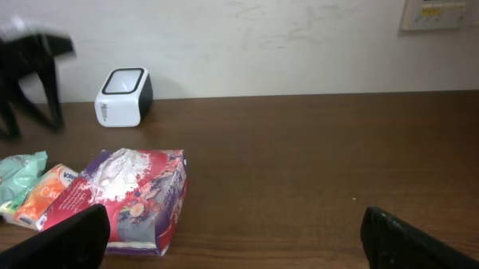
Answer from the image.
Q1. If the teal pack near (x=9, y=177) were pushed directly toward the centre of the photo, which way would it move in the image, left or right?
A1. right

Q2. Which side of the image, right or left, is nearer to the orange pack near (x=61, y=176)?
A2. left

